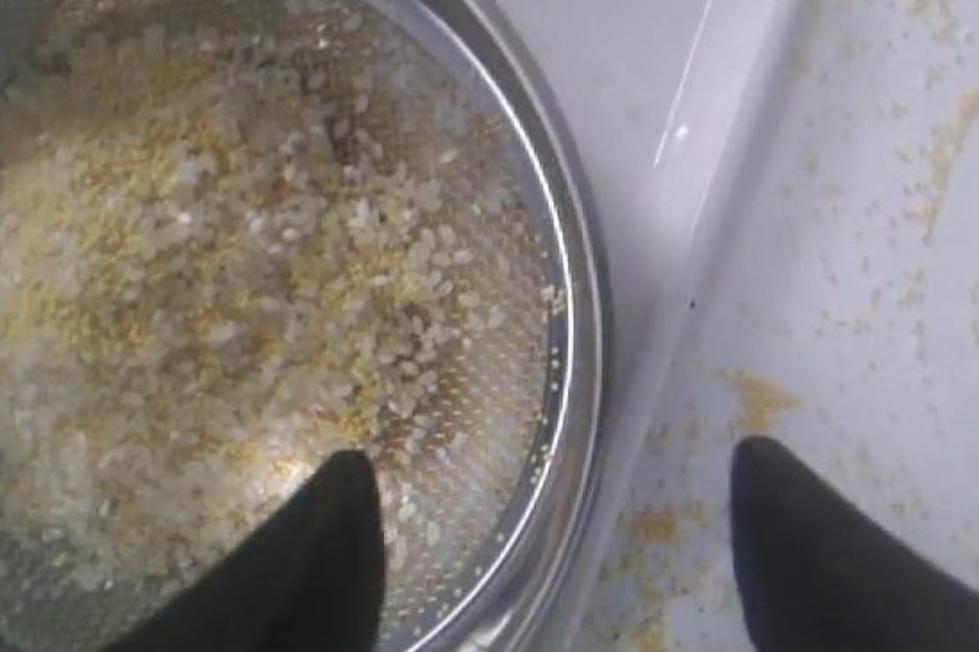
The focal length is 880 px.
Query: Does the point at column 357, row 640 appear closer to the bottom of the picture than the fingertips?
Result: yes
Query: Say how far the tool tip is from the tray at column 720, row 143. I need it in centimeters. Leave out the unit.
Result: 13.1
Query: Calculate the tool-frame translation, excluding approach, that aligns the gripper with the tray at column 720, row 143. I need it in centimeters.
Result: 4.7 to the right, 3.7 up
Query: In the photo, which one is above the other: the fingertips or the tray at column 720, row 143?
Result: the tray at column 720, row 143
